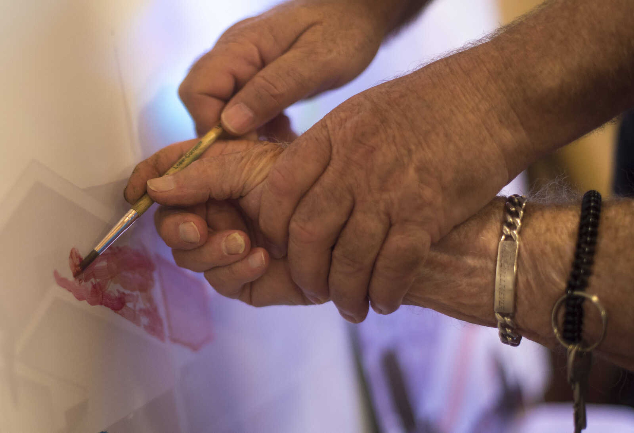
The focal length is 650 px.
Operator: how far the key ring at (595, 304) from the black coiled wristband at (581, 265)
Use mm.
Robot: About 18 millimetres.
Operator: Is the engraved bracelet plate more than 470 millimetres from where the picture was taken? True or false?
Robot: False.
Operator: Do you think the paintbrush at (148, 200) or point (310, 324) is closer to the camera?
Robot: The paintbrush at (148, 200).
Operator: Please compute the straight-line distance between the engraved bracelet plate at (506, 276) and the paintbrush at (148, 200). Use mm.
Robot: About 177 millimetres.
Operator: How far into the scene is the key ring, counting from the camera? Use mm.
Robot: About 287 millimetres.
Operator: From this vantage point, how far off is the black coiled wristband? Use mm.
Robot: About 292 millimetres.
